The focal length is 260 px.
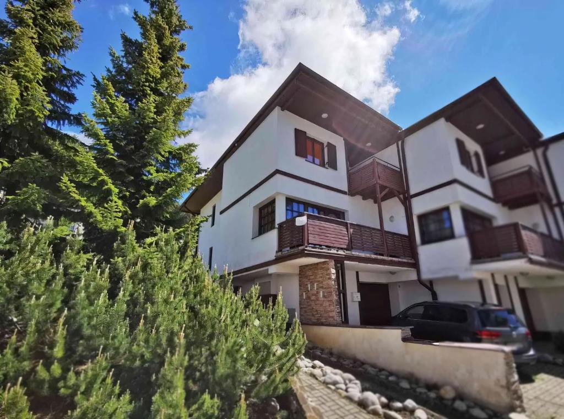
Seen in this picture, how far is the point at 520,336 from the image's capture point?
3.40 metres

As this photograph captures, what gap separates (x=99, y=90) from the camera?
702 cm

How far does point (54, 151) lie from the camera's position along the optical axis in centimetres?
639

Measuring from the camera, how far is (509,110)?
17.6 feet

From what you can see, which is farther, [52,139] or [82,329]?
[52,139]

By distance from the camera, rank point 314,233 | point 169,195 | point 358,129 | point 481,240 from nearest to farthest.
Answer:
point 481,240, point 169,195, point 314,233, point 358,129

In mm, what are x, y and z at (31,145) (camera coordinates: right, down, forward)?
(-6324, -1621, 6496)

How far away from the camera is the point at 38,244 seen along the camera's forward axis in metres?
4.29

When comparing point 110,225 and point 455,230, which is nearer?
point 455,230

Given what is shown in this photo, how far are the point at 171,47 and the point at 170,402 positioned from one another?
9.26 meters

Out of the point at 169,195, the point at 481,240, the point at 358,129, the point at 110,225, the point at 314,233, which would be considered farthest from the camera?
the point at 358,129

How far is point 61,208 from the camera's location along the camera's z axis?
19.7ft

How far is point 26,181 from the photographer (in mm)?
5883

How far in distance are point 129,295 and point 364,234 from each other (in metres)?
7.22

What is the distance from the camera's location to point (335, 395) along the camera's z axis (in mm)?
4840

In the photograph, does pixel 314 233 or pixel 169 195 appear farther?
pixel 314 233

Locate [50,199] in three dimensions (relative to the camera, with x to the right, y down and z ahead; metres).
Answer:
(-5.20, -0.22, 5.79)

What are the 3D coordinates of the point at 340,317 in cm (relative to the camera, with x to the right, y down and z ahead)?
(178, 332, 788)

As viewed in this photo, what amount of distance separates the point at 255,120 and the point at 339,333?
29.4 ft

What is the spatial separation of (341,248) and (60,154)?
8.10m

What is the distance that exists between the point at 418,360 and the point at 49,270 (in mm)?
6619

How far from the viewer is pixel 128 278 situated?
4539mm

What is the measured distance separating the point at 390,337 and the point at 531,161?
14.2 ft
